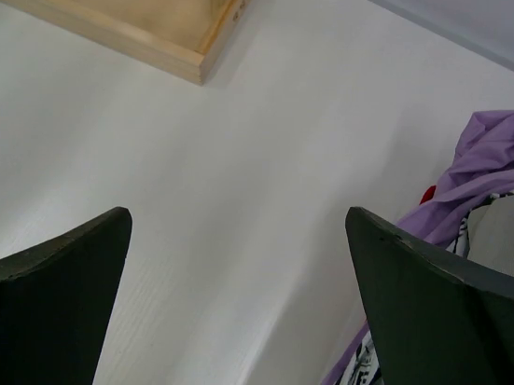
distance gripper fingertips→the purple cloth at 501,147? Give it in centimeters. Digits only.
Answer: 28
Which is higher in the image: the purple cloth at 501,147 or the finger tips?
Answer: the purple cloth at 501,147
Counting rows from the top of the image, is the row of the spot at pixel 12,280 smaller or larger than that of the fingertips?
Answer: larger
